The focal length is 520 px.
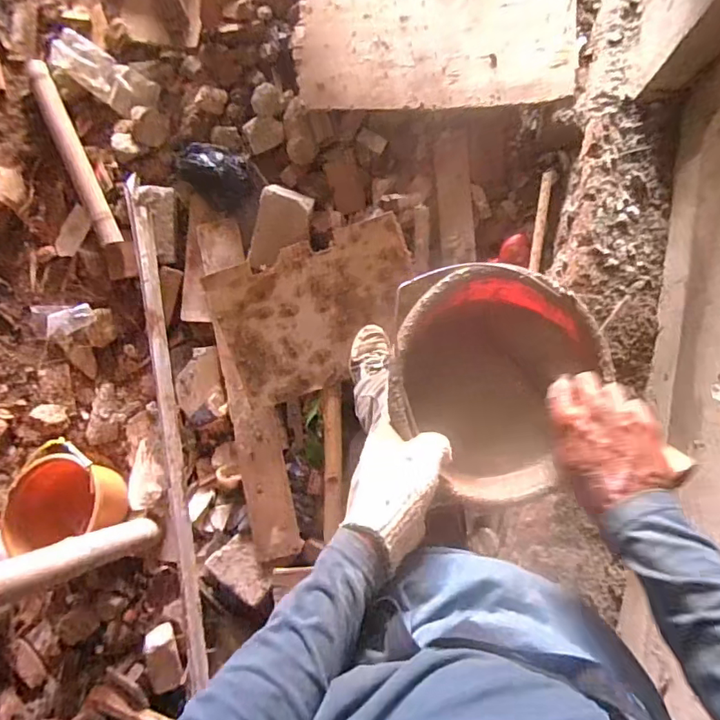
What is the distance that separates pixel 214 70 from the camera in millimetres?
1432

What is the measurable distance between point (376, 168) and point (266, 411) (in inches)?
28.33

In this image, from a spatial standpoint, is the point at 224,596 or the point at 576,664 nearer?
the point at 576,664

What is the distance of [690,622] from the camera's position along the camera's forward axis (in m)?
0.362

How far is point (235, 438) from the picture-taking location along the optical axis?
52.95 inches

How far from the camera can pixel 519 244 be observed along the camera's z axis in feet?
4.124

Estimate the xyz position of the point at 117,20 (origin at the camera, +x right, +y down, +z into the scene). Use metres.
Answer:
(-0.665, -0.931, 1.419)

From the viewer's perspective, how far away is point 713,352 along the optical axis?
80.7 cm

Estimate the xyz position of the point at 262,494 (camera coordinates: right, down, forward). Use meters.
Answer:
(-0.252, 0.349, 1.341)

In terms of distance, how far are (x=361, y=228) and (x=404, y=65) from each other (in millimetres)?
404

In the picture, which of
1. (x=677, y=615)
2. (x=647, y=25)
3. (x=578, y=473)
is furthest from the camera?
(x=647, y=25)

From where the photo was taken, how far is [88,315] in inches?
57.55

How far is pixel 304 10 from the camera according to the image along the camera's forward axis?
1.335m

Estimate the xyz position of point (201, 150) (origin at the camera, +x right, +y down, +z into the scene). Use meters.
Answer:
(-0.418, -0.554, 1.364)

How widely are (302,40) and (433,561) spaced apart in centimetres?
131.6

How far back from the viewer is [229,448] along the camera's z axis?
1400mm

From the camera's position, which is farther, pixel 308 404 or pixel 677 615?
pixel 308 404

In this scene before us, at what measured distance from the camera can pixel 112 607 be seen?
1.486 m

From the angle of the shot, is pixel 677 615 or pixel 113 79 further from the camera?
pixel 113 79

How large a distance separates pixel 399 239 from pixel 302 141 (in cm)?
37.0

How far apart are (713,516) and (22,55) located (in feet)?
6.276

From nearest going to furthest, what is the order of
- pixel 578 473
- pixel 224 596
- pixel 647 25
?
pixel 578 473 < pixel 647 25 < pixel 224 596

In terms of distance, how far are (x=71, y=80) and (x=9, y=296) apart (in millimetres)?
632
